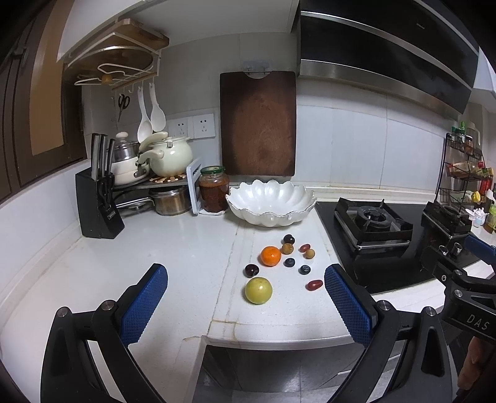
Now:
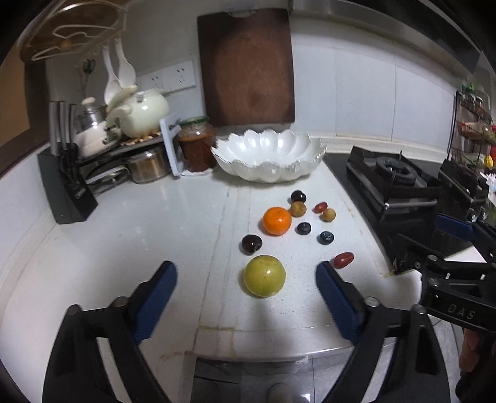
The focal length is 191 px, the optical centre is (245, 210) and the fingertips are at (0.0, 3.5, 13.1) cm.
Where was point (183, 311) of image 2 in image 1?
[201, 309]
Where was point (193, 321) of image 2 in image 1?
[208, 316]
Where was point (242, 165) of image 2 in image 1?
[249, 212]
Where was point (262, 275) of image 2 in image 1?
[257, 288]
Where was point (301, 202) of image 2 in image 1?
[290, 244]
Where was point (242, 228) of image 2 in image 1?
[246, 259]
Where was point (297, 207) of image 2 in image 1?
[286, 247]
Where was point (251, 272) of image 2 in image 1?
[250, 287]
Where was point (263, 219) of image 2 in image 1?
[261, 254]
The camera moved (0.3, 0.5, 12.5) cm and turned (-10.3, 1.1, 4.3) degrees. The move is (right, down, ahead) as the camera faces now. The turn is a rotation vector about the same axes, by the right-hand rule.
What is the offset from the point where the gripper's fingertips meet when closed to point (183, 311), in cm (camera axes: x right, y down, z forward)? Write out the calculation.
In image 1: (201, 309)
Lens distortion: too large to triangulate
Depth ≈ 20.0 cm
Right of the camera ≈ -7.6 cm
Down from the camera ≈ 12.2 cm
Offset = (right, down, depth) − fingertips = (-7.6, 12.2, 20.0) − (0.0, 3.5, 13.1) = (-7.6, 8.7, 6.9) cm
Between the fingers? no
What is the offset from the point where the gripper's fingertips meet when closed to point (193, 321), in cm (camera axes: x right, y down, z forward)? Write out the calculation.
In image 1: (208, 316)
Lens distortion: too large to triangulate
Depth ≈ 18.9 cm
Right of the camera ≈ -6.1 cm
Down from the camera ≈ 12.8 cm
Offset = (right, down, depth) − fingertips = (-6.1, 12.8, 18.9) − (0.0, 3.5, 13.1) = (-6.1, 9.3, 5.8) cm
Between the fingers? no
